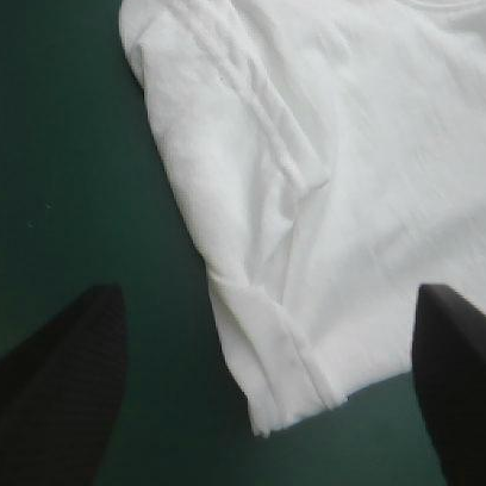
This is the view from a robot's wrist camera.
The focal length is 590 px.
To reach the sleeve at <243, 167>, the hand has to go left.
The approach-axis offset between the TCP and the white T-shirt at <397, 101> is 9.5 inches.
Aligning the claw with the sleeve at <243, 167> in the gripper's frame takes 0.6 inches to the left and 1.8 inches down.
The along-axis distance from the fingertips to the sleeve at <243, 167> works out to 8.4 inches.
